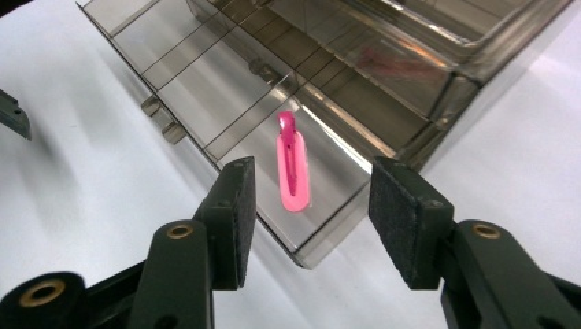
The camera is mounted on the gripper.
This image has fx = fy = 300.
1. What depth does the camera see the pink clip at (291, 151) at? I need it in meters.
Estimated at 0.154 m.
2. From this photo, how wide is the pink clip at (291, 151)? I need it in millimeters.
About 14 mm.
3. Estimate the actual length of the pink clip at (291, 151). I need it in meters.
Best guess, 0.052 m.
